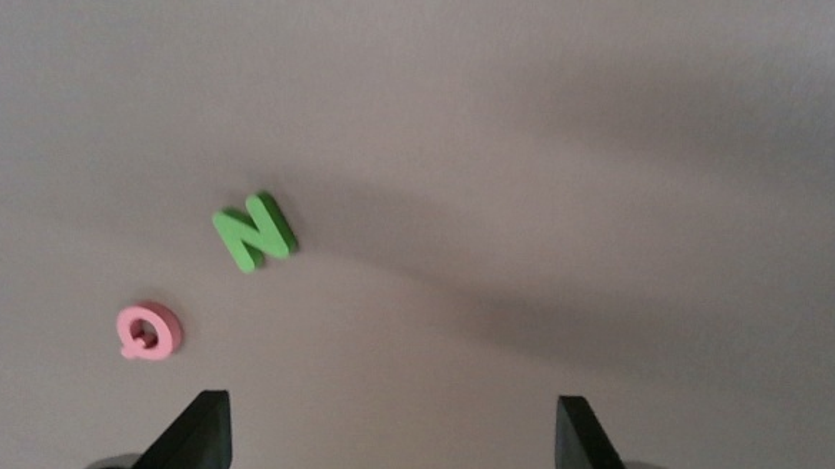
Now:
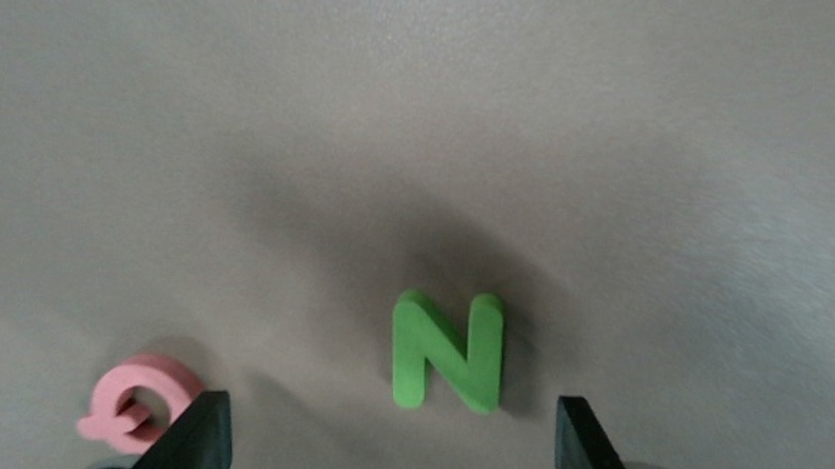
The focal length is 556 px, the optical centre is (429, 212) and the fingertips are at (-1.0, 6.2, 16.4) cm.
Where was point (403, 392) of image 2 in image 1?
[243, 264]
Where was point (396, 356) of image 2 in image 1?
[227, 245]
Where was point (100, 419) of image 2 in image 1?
[127, 344]
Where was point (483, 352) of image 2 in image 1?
[265, 222]
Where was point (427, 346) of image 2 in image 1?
[238, 233]
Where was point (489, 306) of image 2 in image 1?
[252, 196]
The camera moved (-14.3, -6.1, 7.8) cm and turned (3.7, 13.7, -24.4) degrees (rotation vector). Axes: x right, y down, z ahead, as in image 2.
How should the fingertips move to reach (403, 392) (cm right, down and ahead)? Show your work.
Same point in image 1: (243, 264)
Lens distortion: small
Without the rotation = (243, 264) rotated by (-3.7, -13.7, 24.4) degrees = (68, 186)
Disparity in x = 68 − 403 = -335 px
Pixels from centre = 68 − 429 = -361 px
Depth = (focal length × move right − pixels from centre × move ahead) ÷ disparity = (556 × (-14.3) − (-361) × 7.8) ÷ (-335) = (-7950.8 − (-2815.8)) ÷ (-335) = -5135 ÷ (-335) = 15.3 cm
Right of the camera = (x − centre x) × depth ÷ focal length = (403 − 429) × 15.3 ÷ 556 = -0.7 cm
Down from the camera = (y − centre y) × depth ÷ focal length = (392 − 212) × 15.3 ÷ 556 = 5.0 cm
From the fingertips = (right, down, depth) − fingertips = (-0.7, 5.0, 15.3) − (-1.0, 6.2, 16.4) = (0.3, -1.2, -1.1) cm
Is that point where the fingertips would close? maybe
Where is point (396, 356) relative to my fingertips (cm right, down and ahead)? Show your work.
Same point in image 1: (227, 245)
Lens distortion: small
Without the rotation = (227, 245) rotated by (-3.7, -13.7, 24.4) degrees = (60, 158)
Disparity in x = 60 − 396 = -336 px
Pixels from centre = 60 − 429 = -369 px
Depth = (focal length × move right − pixels from centre × move ahead) ÷ disparity = (556 × (-14.3) − (-369) × 7.8) ÷ (-336) = (-7950.8 − (-2878.2)) ÷ (-336) = -5072.6 ÷ (-336) = 15.1 cm
Right of the camera = (x − centre x) × depth ÷ focal length = (396 − 429) × 15.1 ÷ 556 = -0.9 cm
Down from the camera = (y − centre y) × depth ÷ focal length = (356 − 212) × 15.1 ÷ 556 = 3.9 cm
From the fingertips = (right, down, depth) − fingertips = (-0.9, 3.9, 15.1) − (-1.0, 6.2, 16.4) = (0.1, -2.3, -1.3) cm
Is that point where the fingertips would close? no
